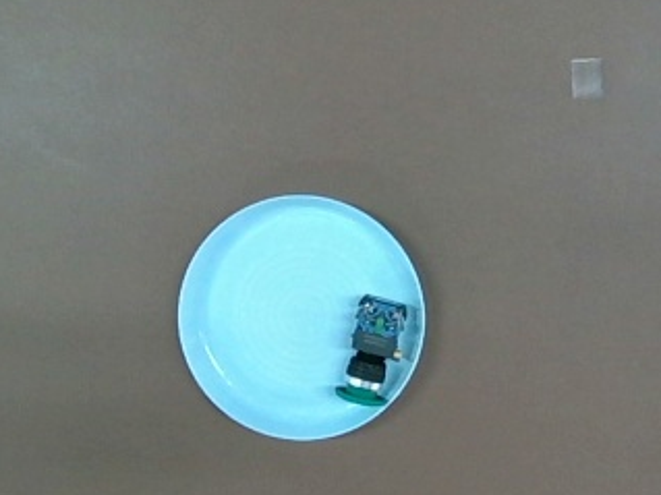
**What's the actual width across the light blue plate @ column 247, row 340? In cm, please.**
Roughly 18.5 cm.

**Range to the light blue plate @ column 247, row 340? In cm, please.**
Roughly 61.3 cm.

